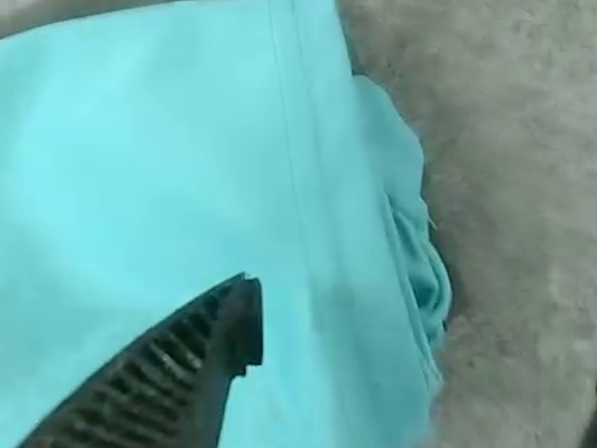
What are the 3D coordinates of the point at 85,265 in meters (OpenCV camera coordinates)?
(-0.061, 0.012, 0.186)

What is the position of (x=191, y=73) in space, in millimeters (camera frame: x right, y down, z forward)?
(-30, -42, 178)

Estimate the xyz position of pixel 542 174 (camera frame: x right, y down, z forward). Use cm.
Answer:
(8.2, -1.7, 21.7)

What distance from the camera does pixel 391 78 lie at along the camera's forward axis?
215mm

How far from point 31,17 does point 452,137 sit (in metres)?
0.143

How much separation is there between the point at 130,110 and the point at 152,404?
106 mm

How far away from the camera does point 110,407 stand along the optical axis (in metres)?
0.094

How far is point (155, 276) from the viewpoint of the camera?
0.600 feet

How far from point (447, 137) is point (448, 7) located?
4.4cm

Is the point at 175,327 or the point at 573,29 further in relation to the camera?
the point at 573,29

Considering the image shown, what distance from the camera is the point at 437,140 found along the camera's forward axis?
8.49 inches

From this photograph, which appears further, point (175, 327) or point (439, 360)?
point (439, 360)

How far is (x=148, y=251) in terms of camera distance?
18.3cm

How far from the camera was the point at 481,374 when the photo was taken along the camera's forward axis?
0.217 metres

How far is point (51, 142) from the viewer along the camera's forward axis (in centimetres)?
18.5

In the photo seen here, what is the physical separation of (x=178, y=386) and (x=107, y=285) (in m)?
0.093

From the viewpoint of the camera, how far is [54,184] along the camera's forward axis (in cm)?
18.6

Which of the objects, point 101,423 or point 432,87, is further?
point 432,87

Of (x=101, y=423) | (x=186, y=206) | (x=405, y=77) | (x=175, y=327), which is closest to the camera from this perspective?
(x=101, y=423)

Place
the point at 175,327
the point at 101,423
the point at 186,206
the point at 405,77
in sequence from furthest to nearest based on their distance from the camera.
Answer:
the point at 405,77 > the point at 186,206 > the point at 175,327 > the point at 101,423

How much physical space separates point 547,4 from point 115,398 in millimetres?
192

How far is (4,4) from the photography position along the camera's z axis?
0.210 meters

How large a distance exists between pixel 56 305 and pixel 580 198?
0.559 feet
